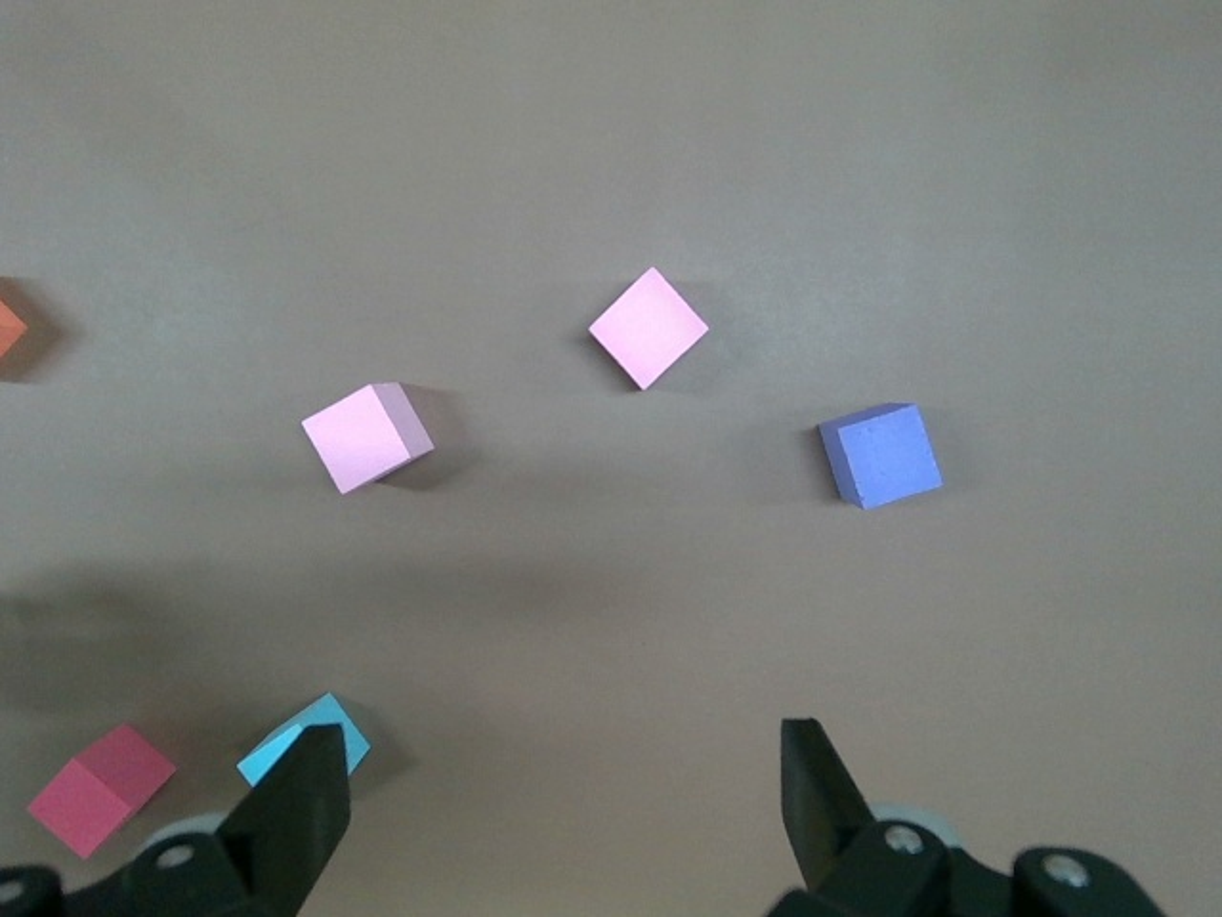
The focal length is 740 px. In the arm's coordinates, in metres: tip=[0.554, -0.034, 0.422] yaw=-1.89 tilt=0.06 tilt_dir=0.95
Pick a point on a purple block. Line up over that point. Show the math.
Purple block: pixel (881, 449)
Going straight down, the gripper lands at: (628, 485)
Offset right in the image ~ 0.178 m
Offset up in the image ~ 0.031 m
Image right, in the arm's axes = (cos(yaw), sin(yaw)) = (cos(-1.89), sin(-1.89)) = (-0.314, -0.949)
Image up, in the arm's axes = (-sin(yaw), cos(yaw)) = (0.949, -0.314)
Move = offset right * image right + offset up * image up = 0.178 * (-0.314, -0.949) + 0.031 * (0.949, -0.314) = (-0.026, -0.179) m
New position = tip + move = (0.554, -0.034) + (-0.026, -0.179) = (0.528, -0.213) m
Distance to move = sqrt((-0.026)**2 + (-0.179)**2) = 0.181 m
Lined up before moving (within 0.02 m)? 0.181 >= 0.02, so no
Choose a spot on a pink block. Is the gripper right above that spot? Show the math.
Pink block: pixel (646, 329)
Going straight down, the gripper lands at: (628, 485)
Offset right in the image ~ 0.015 m
Offset up in the image ~ 0.116 m
Image right, in the arm's axes = (cos(yaw), sin(yaw)) = (cos(-1.89), sin(-1.89)) = (-0.314, -0.949)
Image up, in the arm's axes = (-sin(yaw), cos(yaw)) = (0.949, -0.314)
Move = offset right * image right + offset up * image up = 0.015 * (-0.314, -0.949) + 0.116 * (0.949, -0.314) = (0.105, -0.051) m
New position = tip + move = (0.554, -0.034) + (0.105, -0.051) = (0.659, -0.085) m
Distance to move = sqrt(0.105**2 + (-0.051)**2) = 0.117 m
Lined up (within 0.02 m)? 0.117 >= 0.02, so no
